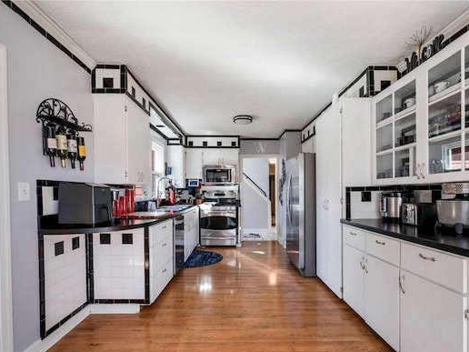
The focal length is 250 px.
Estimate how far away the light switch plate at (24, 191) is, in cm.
170.7
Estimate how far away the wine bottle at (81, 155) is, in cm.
231.4
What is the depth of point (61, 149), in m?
2.02
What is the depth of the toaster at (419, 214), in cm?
201.2
